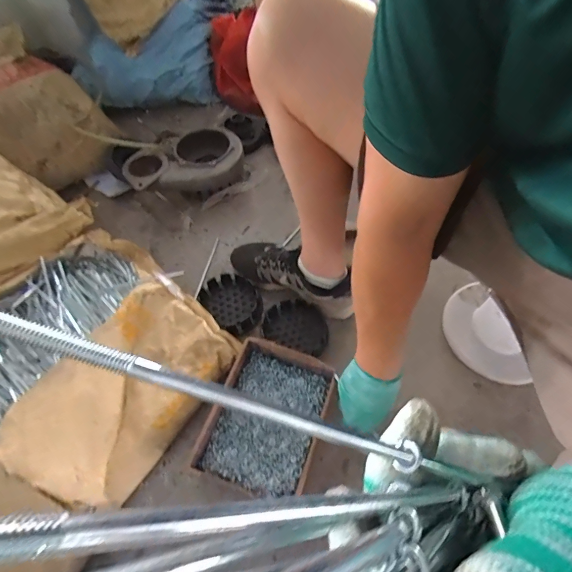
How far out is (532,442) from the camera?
23.41 inches

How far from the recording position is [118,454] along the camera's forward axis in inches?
21.28

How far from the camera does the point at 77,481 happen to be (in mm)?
505

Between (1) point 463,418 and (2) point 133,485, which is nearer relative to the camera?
(2) point 133,485

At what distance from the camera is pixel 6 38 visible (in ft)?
2.834

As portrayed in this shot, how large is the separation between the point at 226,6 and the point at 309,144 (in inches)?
39.74

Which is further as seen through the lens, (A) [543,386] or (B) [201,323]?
(B) [201,323]

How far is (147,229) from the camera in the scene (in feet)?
2.814

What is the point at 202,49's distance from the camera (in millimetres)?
1053

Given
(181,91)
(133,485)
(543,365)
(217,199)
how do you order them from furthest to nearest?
(181,91) → (217,199) → (133,485) → (543,365)

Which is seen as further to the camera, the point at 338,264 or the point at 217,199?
the point at 217,199

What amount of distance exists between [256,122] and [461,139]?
0.839 meters

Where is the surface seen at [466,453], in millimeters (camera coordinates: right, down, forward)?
(70, 66, 137)

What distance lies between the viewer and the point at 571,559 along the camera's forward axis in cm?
8.8

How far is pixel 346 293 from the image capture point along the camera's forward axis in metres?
0.666

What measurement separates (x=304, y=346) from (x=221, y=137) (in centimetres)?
59.6

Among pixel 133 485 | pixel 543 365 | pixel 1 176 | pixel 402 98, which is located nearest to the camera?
pixel 402 98

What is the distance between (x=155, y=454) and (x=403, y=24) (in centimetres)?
62.7

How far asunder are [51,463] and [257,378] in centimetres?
32.5

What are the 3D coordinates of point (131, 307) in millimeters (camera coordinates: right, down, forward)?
(-290, 41, 666)

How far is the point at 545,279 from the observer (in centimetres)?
34.4

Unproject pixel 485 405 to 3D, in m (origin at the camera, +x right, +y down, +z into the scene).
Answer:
(0.360, 0.216, 0.636)

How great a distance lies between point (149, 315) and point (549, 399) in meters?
0.607
